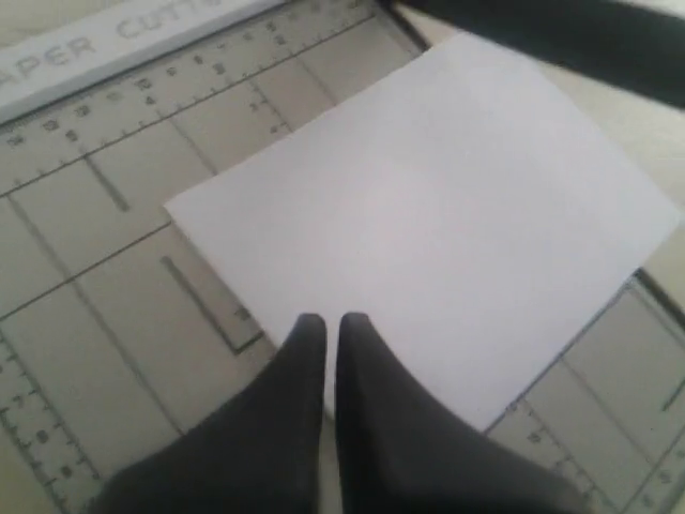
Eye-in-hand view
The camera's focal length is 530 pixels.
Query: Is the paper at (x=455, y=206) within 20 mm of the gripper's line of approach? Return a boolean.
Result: false
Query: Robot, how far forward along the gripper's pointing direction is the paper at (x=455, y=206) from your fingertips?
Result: 67 mm
